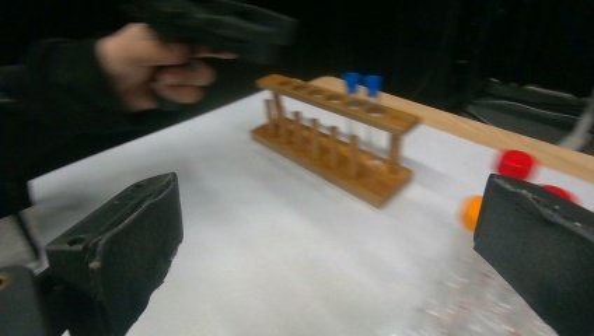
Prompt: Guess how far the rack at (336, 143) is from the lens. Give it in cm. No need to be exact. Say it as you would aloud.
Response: thirty-five centimetres

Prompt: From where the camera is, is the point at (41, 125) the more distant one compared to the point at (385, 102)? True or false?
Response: false

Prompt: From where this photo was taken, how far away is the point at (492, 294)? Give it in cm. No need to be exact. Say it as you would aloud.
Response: eighteen centimetres

